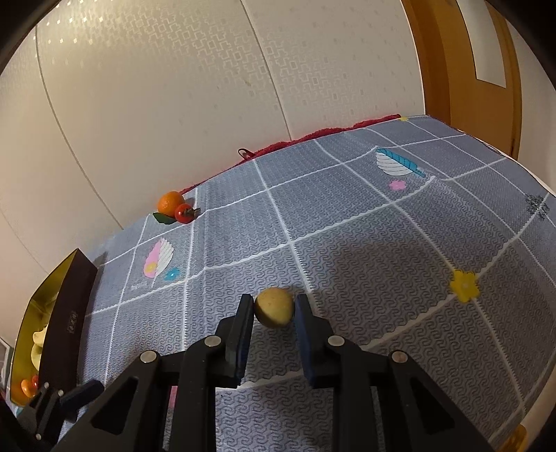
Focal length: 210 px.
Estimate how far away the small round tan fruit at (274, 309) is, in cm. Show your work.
Real size ≈ 2.3 cm
Endpoints: (274, 287), (274, 328)
Size in the image = 328 - 287 = 41 px
Depth = focal length · real size / size in the image = 210 · 2.3 / 41 = 11.8 cm
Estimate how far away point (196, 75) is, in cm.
25.2
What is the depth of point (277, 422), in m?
0.089
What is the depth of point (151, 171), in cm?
33.5
